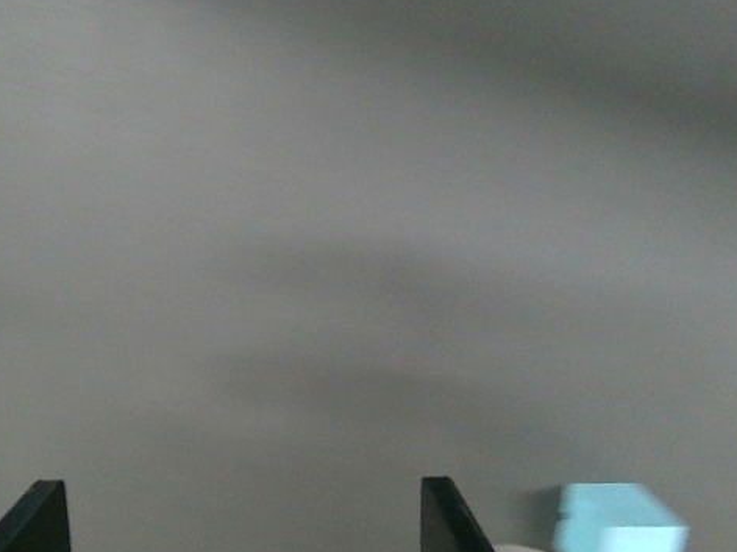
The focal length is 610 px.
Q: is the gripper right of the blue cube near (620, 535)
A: no
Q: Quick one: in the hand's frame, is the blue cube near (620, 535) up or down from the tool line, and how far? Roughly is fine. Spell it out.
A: down by fifteen centimetres
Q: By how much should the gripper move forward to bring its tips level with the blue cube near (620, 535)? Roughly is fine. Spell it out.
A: twenty-seven centimetres
